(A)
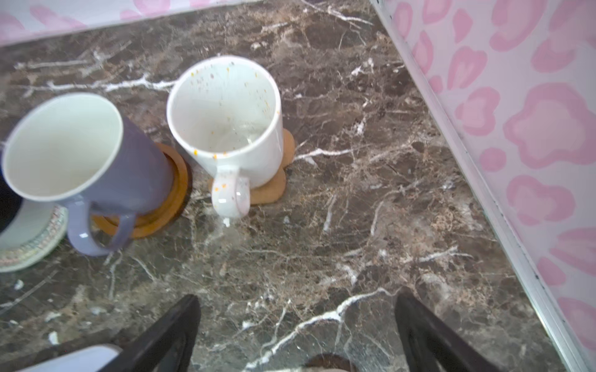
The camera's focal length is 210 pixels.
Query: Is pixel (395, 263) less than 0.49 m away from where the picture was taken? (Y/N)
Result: Y
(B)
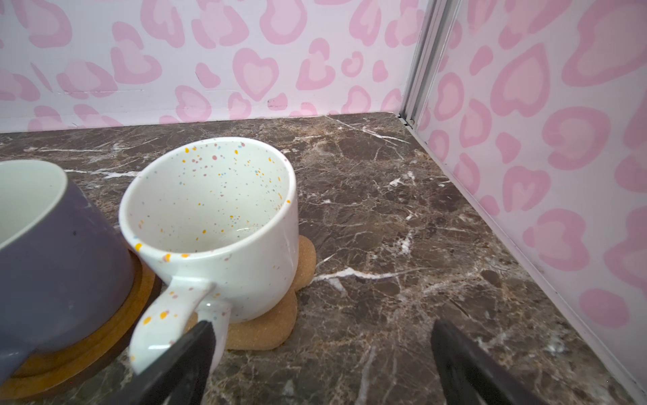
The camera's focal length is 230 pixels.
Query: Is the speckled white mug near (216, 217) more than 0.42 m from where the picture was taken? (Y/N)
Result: N
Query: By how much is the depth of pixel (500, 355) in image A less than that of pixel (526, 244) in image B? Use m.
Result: 0.083 m
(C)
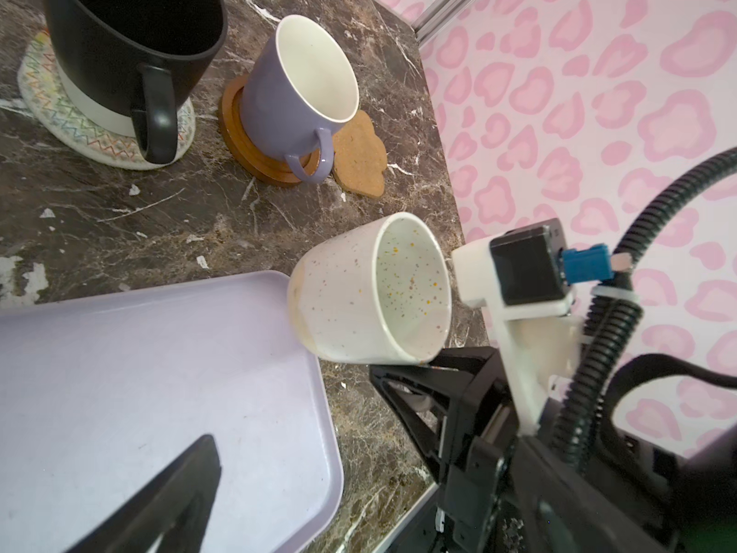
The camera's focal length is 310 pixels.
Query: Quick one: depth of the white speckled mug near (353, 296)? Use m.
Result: ~0.176 m
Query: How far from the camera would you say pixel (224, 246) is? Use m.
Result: ~0.273 m
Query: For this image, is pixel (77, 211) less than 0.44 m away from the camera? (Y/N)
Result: Y
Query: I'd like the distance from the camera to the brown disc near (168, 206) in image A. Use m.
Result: ~0.233 m
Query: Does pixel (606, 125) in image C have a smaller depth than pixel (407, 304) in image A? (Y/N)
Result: N
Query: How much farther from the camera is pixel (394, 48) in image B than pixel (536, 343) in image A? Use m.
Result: 0.189 m
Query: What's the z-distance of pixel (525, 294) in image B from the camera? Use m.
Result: ~0.199 m
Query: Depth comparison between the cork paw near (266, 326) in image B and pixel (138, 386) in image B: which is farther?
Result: the cork paw near (266, 326) in image B
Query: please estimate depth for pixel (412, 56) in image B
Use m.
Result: ~0.410 m
